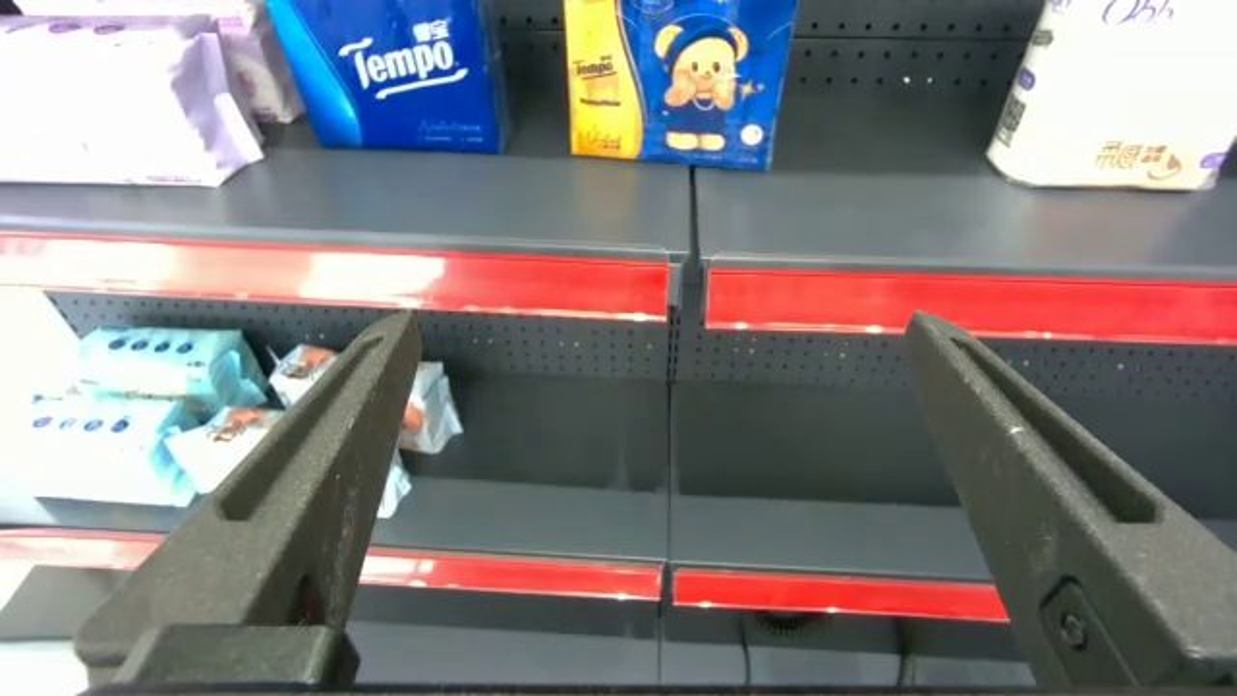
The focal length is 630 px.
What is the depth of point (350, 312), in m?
0.87
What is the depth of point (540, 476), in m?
0.79
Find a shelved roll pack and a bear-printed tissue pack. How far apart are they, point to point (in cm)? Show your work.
Shelved roll pack: at (1118, 118), depth ≈ 44.7 cm
Bear-printed tissue pack: at (677, 60), depth ≈ 45.3 cm
Difference in the image plane ≈ 31.6 cm
Depth difference = 45.3 - 44.7 = 0.6 cm
Straight-line distance = √(difference in the image plane² + depth difference²) = √(31.6² + 0.6²) = 31.6 cm
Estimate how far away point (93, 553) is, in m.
0.81
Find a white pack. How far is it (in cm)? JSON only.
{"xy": [122, 115], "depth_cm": 46.1}
